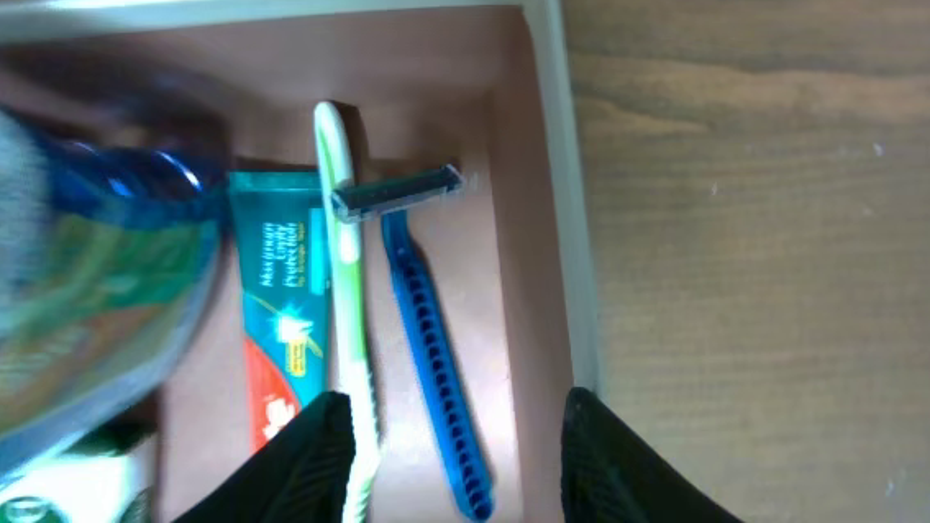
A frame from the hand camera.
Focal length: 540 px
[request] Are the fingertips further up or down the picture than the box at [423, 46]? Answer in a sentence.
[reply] In the picture, the fingertips appear further down.
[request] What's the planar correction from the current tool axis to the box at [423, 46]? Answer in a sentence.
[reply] To line the gripper up with the box at [423, 46] in its own frame, it should move 4 mm to the left and 56 mm up.
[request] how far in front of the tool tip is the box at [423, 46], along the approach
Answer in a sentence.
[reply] In the gripper's forward direction, the gap from the tips to the box at [423, 46] measures 54 mm.
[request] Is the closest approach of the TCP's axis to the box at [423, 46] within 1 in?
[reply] No
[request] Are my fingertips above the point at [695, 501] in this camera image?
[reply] Yes.
